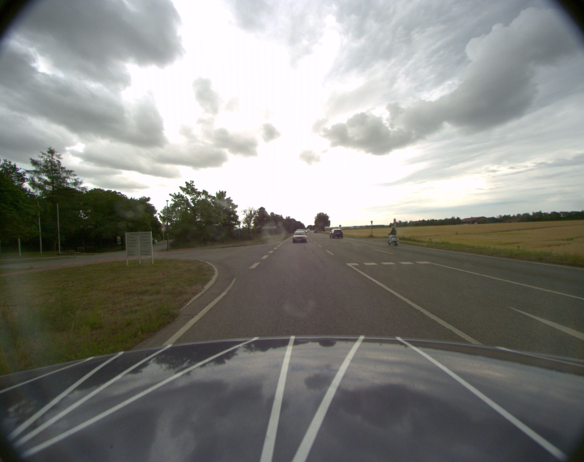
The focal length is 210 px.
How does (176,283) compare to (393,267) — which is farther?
(393,267)

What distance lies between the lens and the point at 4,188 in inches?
752

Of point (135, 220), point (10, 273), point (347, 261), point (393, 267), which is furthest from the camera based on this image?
point (135, 220)

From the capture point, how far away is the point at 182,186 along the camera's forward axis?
30993 millimetres

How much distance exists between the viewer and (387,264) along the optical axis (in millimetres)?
9446

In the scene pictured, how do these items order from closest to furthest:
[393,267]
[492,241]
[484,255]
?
1. [393,267]
2. [484,255]
3. [492,241]

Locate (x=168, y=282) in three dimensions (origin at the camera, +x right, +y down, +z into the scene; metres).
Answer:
(-4.17, 1.64, 6.86)

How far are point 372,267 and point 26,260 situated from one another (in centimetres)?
3349

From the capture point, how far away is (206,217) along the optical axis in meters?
29.7

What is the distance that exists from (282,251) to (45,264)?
1992 centimetres

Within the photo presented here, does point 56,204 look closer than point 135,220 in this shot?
Yes

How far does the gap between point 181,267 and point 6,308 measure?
223 inches

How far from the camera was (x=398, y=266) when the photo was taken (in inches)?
352

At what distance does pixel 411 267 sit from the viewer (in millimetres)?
8487

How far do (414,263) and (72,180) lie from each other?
49.2m

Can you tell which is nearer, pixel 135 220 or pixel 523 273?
pixel 523 273

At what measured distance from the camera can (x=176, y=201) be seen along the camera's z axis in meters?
29.8

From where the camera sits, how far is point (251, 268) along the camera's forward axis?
963 cm

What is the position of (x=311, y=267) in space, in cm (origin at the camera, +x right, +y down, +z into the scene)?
(82, 152, 907)

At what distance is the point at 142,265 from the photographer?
38.0 ft

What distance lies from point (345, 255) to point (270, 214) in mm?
55093

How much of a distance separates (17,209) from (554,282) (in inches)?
1470

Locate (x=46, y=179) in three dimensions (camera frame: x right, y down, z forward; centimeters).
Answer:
(-3550, -774, 2952)
